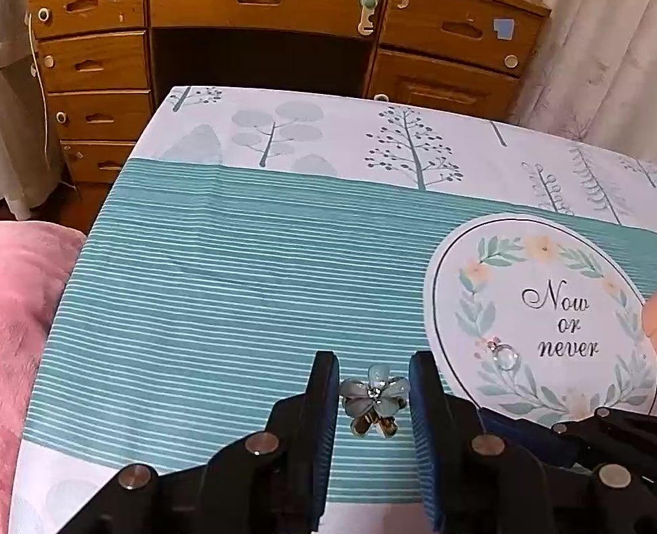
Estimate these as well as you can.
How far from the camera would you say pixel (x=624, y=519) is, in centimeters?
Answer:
4.8 centimeters
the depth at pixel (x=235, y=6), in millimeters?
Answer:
707 millimeters
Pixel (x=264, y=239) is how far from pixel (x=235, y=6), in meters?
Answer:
0.678 meters
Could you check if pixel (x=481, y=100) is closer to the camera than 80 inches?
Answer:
Yes
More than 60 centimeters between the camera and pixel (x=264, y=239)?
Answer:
No
